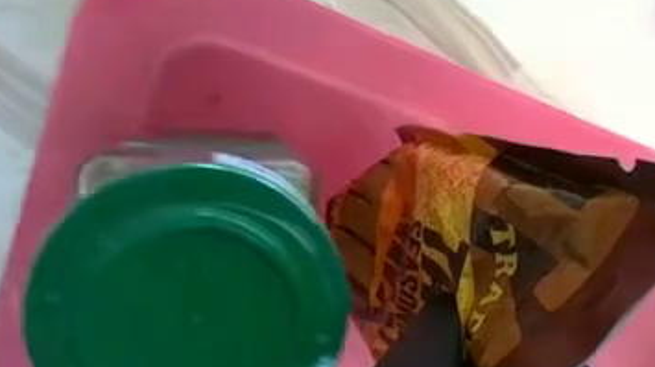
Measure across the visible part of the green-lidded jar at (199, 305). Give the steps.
Real size ~ 4.4 cm
Endpoints: (23, 305), (347, 305)
Apparent size = 347 - 23 = 324 px
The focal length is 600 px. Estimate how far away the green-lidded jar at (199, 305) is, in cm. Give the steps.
Distance = focal length * real size / apparent size = 600 * 4.4 / 324 = 8.1 cm
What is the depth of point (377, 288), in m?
0.130
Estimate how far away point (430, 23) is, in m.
0.196
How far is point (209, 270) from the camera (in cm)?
8.6
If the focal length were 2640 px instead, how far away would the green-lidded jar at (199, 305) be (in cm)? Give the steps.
Distance = focal length * real size / apparent size = 2640 * 4.4 / 324 = 35.9 cm
